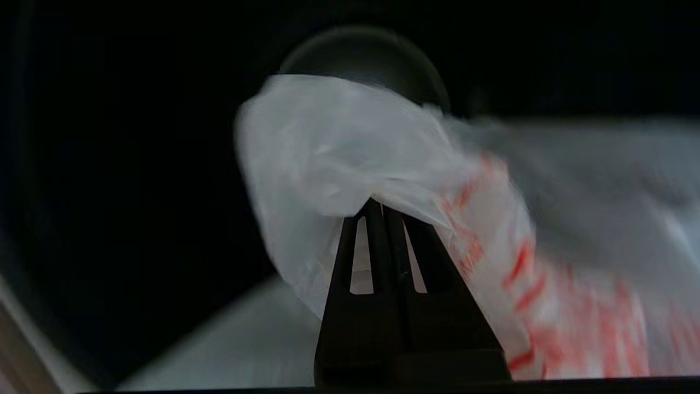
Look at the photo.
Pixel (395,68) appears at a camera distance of 34 cm.
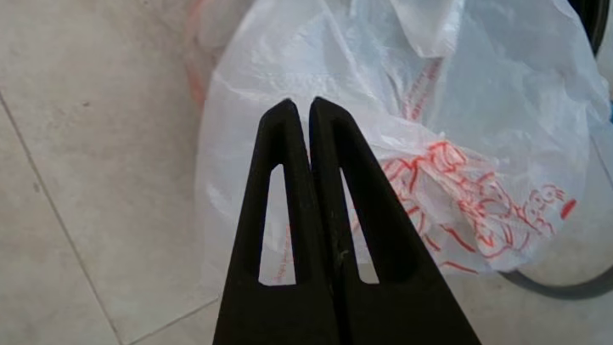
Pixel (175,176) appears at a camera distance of 59 cm.
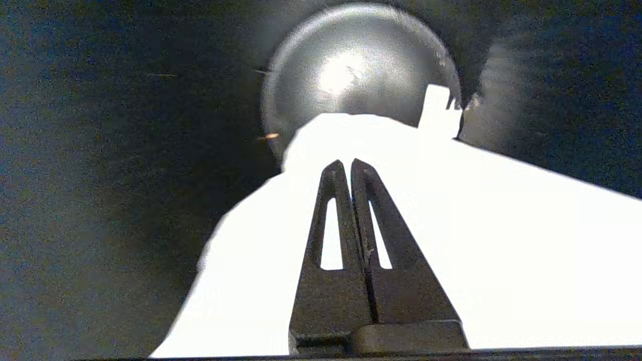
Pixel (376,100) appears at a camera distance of 33 cm.
